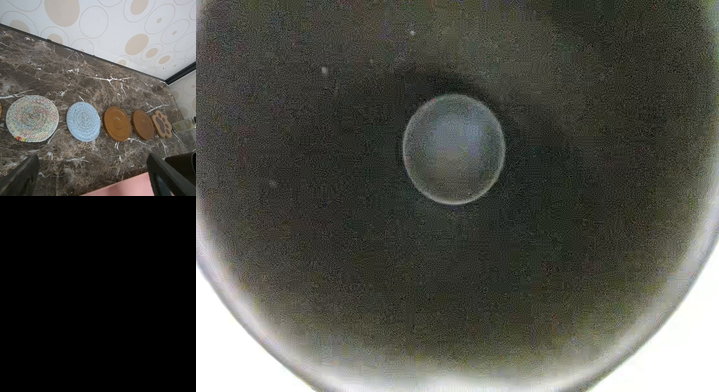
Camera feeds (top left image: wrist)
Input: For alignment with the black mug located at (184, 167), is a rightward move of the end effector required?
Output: Yes.
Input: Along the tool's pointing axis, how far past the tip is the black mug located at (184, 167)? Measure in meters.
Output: The black mug located at (184, 167) is 0.096 meters ahead.
